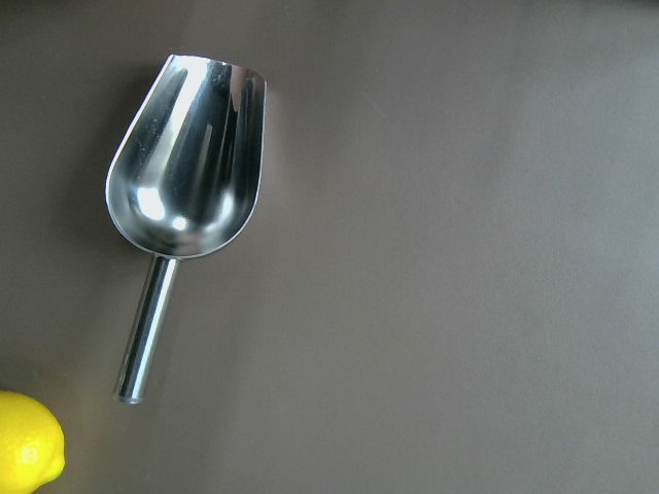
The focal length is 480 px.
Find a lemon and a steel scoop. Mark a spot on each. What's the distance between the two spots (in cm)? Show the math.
Lemon: pixel (25, 453), depth ≈ 30.6 cm
Steel scoop: pixel (185, 175), depth ≈ 32.6 cm
Gap in the image plane ≈ 20.8 cm
Depth gap = 32.6 - 30.6 = 2.0 cm
Total distance = √(gap in the image plane² + depth gap²) = √(20.8² + 2.0²) = 20.9 cm
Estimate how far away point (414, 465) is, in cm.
35.3
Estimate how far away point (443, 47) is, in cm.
34.5
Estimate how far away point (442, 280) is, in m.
0.350
